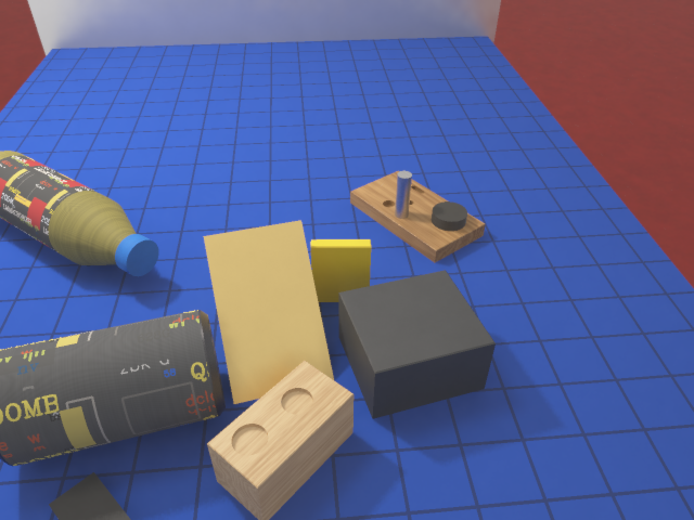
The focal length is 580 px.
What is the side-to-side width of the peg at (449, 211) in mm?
30
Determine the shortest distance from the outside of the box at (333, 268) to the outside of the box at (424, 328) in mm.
28
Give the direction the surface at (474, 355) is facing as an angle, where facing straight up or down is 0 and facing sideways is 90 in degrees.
90
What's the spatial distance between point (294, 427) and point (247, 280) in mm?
113
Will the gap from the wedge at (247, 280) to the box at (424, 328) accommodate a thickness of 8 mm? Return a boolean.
true
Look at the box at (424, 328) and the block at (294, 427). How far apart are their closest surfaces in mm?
15
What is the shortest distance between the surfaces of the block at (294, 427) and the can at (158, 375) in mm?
19
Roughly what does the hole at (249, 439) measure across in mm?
19
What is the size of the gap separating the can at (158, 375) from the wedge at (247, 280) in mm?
5
